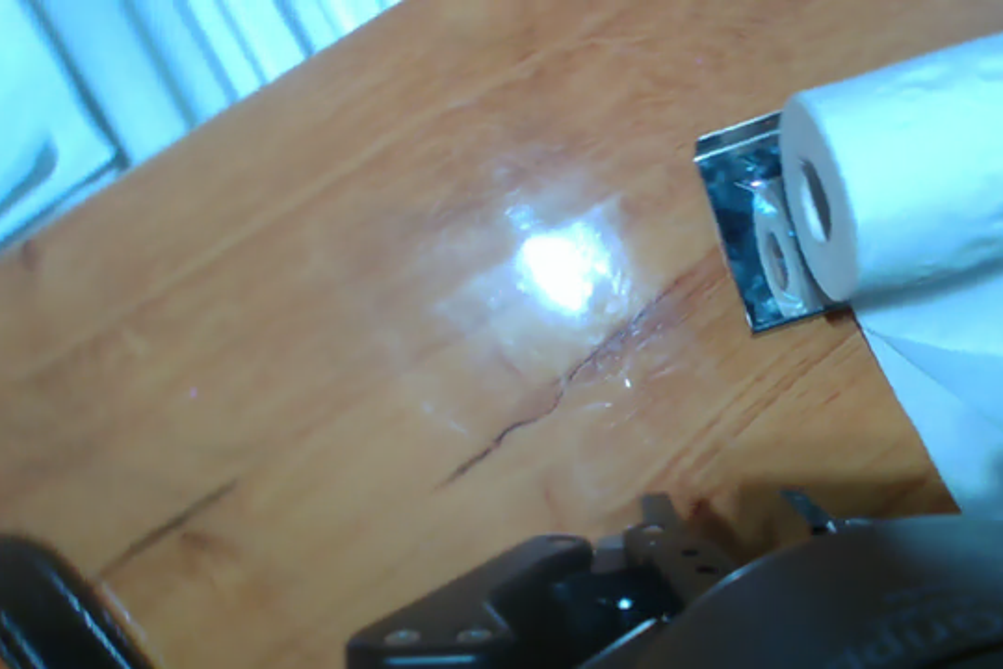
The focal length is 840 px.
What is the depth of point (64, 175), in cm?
43.6
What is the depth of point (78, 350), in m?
0.44
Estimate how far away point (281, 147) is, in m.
0.44
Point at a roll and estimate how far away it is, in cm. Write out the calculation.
Pixel: (957, 151)
Endpoints: (929, 56), (990, 262)
Apparent size = √((990 - 929)² + (262 - 56)²) = 215 px
Actual size ≈ 8.5 cm
Distance from the camera = focal length × actual size / apparent size = 840 × 8.5 / 215 = 33.2 cm
